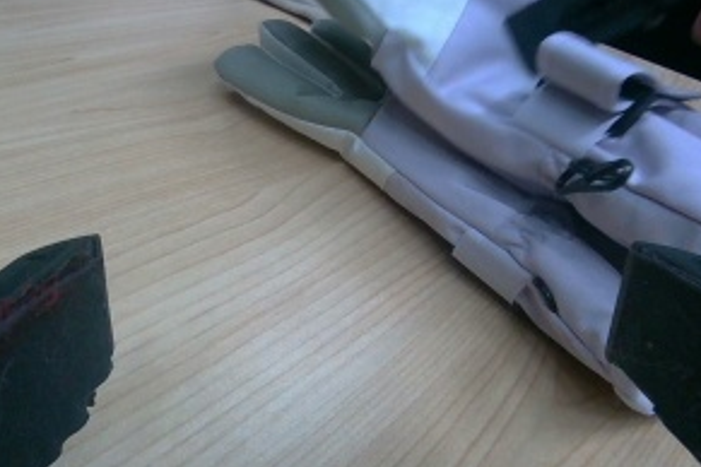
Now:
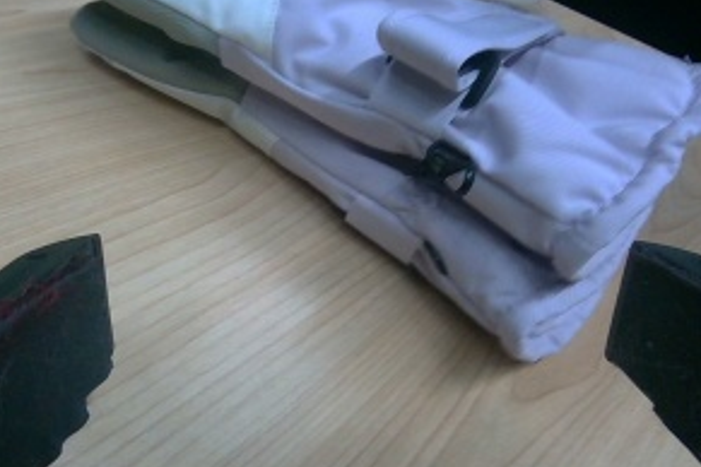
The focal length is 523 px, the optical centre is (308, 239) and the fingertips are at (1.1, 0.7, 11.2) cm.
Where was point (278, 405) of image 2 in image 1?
[322, 410]
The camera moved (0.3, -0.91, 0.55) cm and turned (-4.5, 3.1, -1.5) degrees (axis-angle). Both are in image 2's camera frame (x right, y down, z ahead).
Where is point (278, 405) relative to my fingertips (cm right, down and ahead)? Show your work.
In image 1: (322, 410)
Lens distortion: small
With the camera's turn undone = (322, 410) rotated by (4.5, -3.1, 1.5) degrees = (290, 366)
Shift in y = 366 - 405 = -39 px
Pixels from centre = 366 - 239 = 127 px
Depth = (focal length · move down - pixels from centre · move ahead) / shift = (523 · (-0.91) - 127 · 0.55) / (-39) = (-475.93 - 69.85) / (-39) = -545.78 / (-39) = 14.0 cm
Right of the camera = (x - centre x) · depth / focal length = (278 - 308) · 14.0 / 523 = -0.8 cm
Down from the camera = (y - centre y) · depth / focal length = (405 - 239) · 14.0 / 523 = 4.4 cm
Offset = (right, down, depth) - fingertips = (-0.8, 4.4, 14.0) - (1.1, 0.7, 11.2) = (-1.9, 3.7, 2.8) cm
Between the fingers? no
